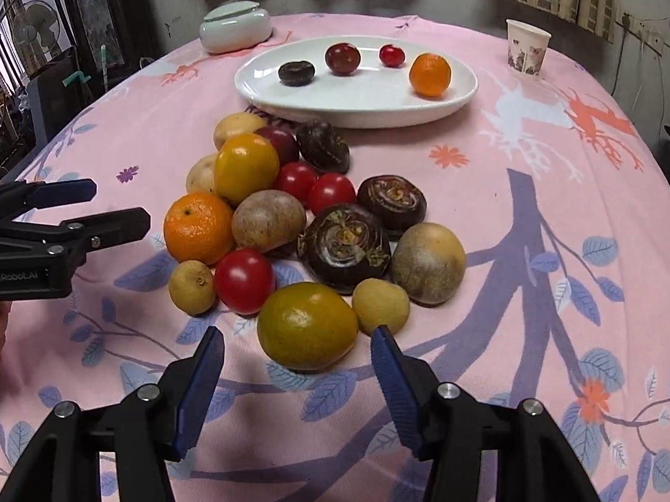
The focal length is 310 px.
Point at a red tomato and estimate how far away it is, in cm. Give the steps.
Location: (244, 281)
Edge pixels: (225, 304), (262, 255)
Size in the image = √((262 - 225)² + (304 - 255)²) = 61 px
True size ≈ 3.1 cm
Distance = focal length × true size / size in the image = 310 × 3.1 / 61 = 15.8 cm
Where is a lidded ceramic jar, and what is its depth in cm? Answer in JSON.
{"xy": [234, 28], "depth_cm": 41.9}
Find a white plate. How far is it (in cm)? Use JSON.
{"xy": [353, 100], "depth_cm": 26.9}
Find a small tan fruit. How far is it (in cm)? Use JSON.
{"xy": [380, 306], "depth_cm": 12.9}
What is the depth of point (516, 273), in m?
0.15
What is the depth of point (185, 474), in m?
0.11
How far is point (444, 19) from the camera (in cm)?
72.2
